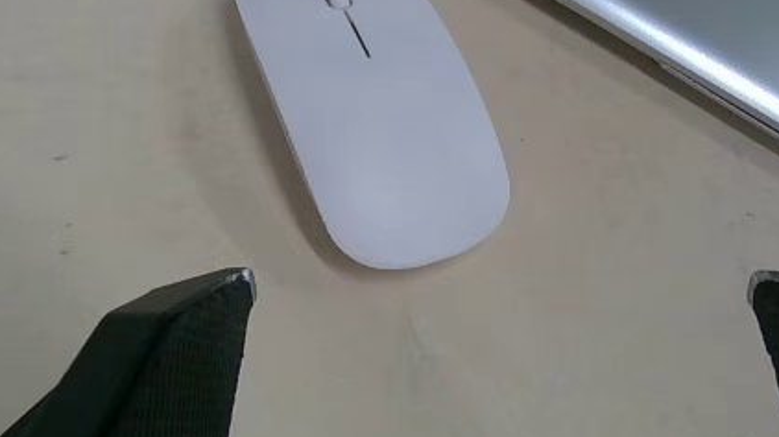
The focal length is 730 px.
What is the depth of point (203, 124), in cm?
18.8
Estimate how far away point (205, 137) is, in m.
0.186
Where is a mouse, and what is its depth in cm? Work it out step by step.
Position in the image: (381, 106)
Edge pixels: (288, 136), (466, 64)
Span in pixels = √((466 - 288)² + (136 - 64)²) = 192 px
Physical span ≈ 5.3 cm
Distance = focal length · physical span / span in pixels = 730 · 5.3 / 192 = 20.2 cm
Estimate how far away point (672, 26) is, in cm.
23.2
